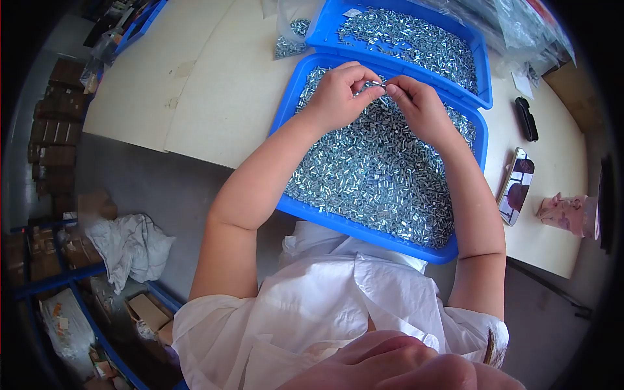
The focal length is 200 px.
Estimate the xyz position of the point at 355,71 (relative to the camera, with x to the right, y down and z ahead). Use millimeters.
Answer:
(58, -162, 203)

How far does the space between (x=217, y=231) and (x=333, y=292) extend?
18.1 centimetres

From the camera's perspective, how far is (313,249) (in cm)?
46.9

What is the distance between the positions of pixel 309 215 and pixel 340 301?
0.503ft

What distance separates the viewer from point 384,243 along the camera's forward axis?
311 mm

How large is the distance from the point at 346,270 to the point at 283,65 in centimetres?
40.9

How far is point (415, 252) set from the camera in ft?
0.974

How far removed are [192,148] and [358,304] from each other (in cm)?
44.8

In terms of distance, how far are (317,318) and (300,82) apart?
14.60 inches

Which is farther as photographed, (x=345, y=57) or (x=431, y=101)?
(x=345, y=57)

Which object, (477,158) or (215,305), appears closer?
(215,305)

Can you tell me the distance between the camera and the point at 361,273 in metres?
0.266

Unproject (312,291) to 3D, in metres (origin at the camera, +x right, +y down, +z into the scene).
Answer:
(0.006, 0.106, 0.226)

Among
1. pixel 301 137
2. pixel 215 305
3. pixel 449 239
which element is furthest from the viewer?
pixel 449 239

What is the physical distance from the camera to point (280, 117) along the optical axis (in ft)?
1.035

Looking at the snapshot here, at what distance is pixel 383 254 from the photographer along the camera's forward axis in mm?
399

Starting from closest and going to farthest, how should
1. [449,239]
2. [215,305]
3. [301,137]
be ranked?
[215,305] → [301,137] → [449,239]

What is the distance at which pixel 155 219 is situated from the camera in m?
1.434

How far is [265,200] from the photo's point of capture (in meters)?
0.281

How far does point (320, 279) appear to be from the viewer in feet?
0.811

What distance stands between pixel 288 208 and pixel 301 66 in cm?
26.0

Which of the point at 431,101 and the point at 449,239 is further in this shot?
the point at 449,239

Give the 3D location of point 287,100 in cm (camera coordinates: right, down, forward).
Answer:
(-3.5, -17.8, 31.4)
